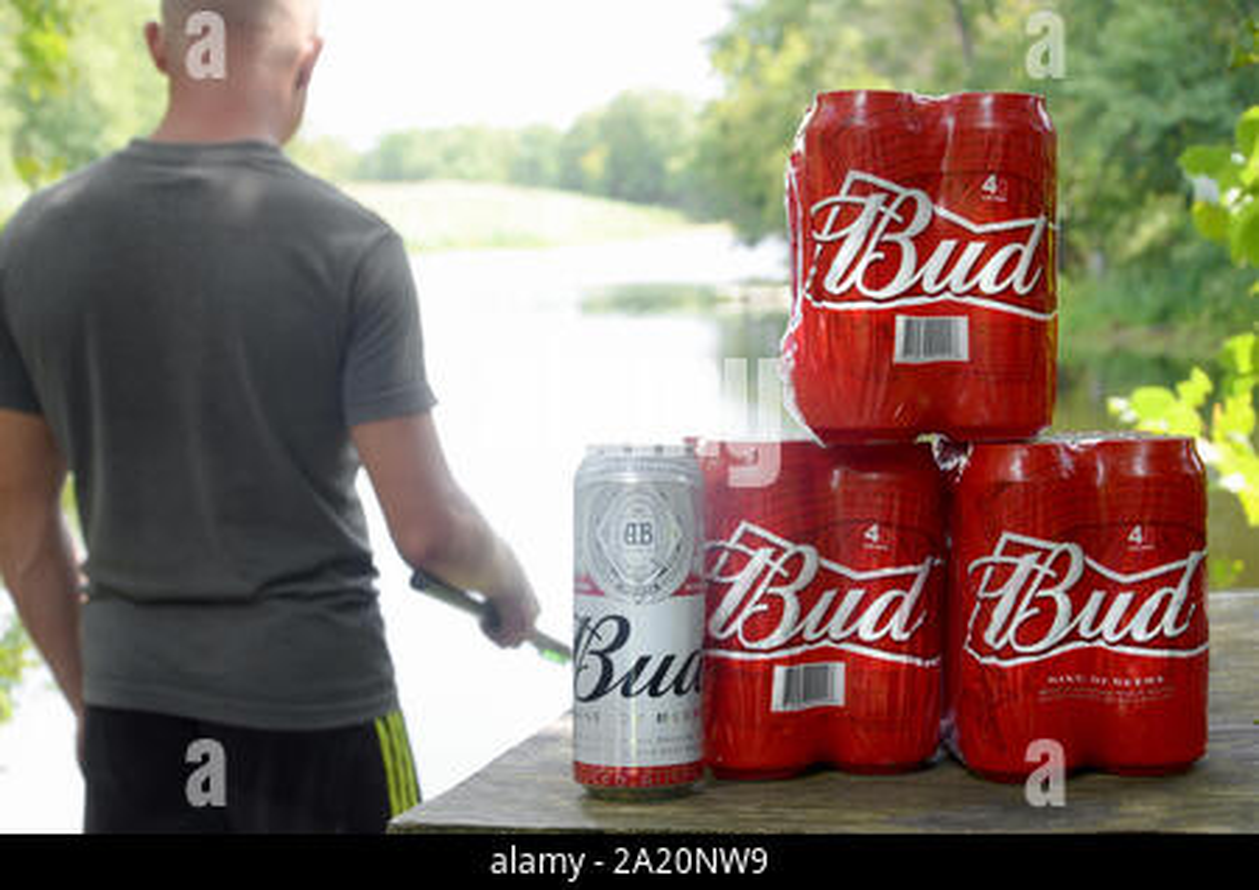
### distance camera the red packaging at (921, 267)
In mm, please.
Around 1171 mm.

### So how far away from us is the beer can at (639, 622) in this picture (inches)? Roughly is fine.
About 44 in.

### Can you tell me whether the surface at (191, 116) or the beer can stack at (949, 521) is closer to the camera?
The beer can stack at (949, 521) is closer to the camera.

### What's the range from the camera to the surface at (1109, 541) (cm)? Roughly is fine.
It's 114 cm away.

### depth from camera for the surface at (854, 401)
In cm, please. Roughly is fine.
I'd say 118 cm.

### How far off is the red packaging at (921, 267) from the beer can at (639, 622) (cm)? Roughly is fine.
Close to 23 cm.

